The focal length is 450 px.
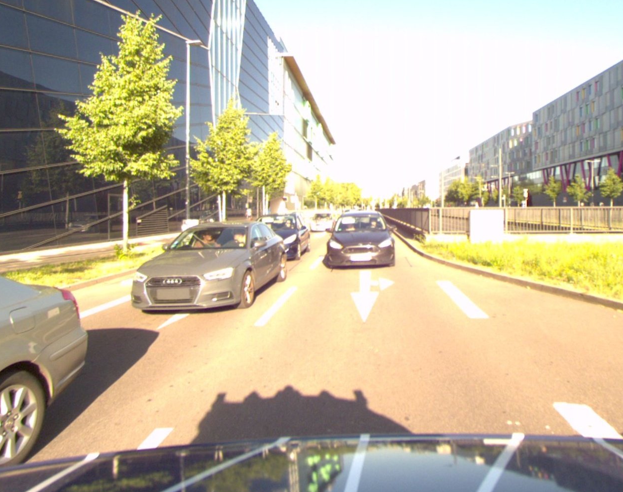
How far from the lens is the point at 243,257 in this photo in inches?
313

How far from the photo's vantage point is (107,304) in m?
9.55

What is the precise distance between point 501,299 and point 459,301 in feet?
2.67

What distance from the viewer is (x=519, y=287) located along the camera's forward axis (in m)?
8.34

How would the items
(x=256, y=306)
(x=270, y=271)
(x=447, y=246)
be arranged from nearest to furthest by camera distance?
1. (x=256, y=306)
2. (x=270, y=271)
3. (x=447, y=246)

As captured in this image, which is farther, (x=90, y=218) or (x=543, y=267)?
(x=90, y=218)

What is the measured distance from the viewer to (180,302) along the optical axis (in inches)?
282

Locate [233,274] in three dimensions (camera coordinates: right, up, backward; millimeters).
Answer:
(-1153, -428, -7326)

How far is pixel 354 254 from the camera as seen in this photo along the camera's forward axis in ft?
37.0

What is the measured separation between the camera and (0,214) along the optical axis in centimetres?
1594

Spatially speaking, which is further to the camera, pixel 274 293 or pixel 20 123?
pixel 20 123

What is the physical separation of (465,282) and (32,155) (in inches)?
613

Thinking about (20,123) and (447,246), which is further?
(20,123)

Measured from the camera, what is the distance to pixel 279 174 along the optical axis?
3417 cm

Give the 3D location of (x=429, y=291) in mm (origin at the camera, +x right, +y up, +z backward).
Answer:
(2391, -883, -8831)

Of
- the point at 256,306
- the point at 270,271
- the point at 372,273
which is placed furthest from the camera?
the point at 372,273

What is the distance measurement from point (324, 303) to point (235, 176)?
16.2m

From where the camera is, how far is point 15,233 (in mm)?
16592

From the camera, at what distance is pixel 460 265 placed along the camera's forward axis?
1155cm

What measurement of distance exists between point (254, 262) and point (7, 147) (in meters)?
12.4

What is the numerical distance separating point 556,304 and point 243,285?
204 inches

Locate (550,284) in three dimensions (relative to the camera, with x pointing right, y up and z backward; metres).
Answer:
(4.65, -0.76, -8.32)

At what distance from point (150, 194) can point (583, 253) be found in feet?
69.7
